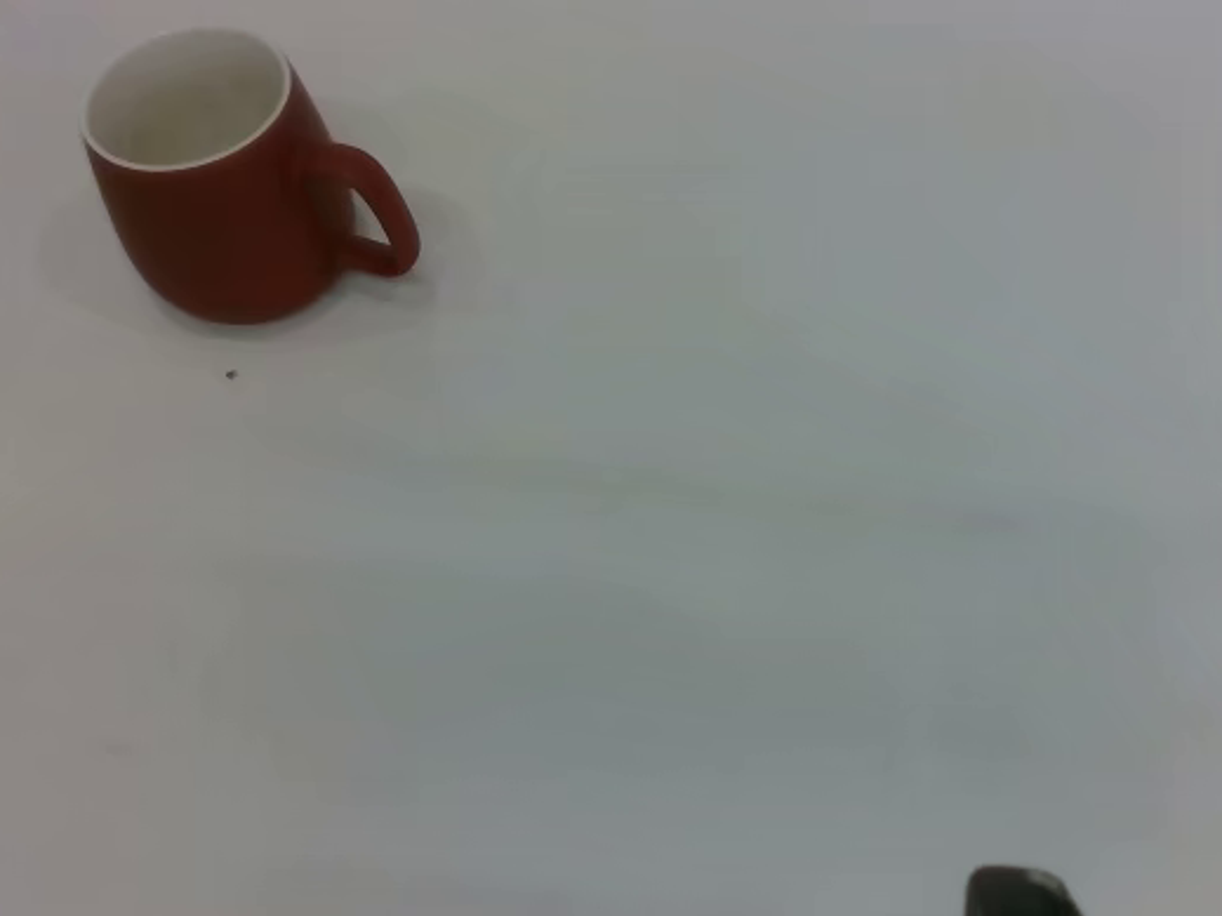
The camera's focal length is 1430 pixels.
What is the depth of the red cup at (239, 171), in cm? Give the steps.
Actual size ≈ 9.3 cm
Opposite edges: (111, 223), (327, 136)
Apparent size = √((327 − 111)² + (223 − 136)²) = 233 px
Distance from the camera = focal length × actual size / apparent size = 1430 × 9.3 / 233 = 57.1 cm
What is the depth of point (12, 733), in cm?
51.8
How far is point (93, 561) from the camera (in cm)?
55.2
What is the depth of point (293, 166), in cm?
53.9
